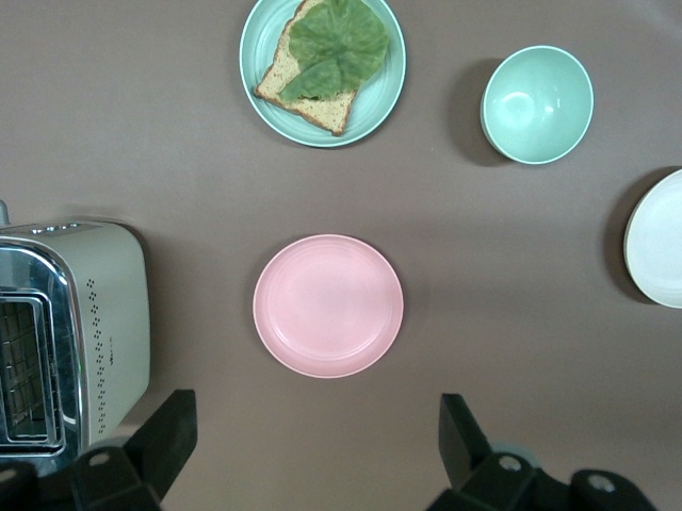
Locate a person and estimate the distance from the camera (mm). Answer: not in frame
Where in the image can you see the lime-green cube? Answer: not in view
Any idea how far the spot at pixel (386, 219) is from the pale pink plate at (327, 306)? Answer: 141 mm
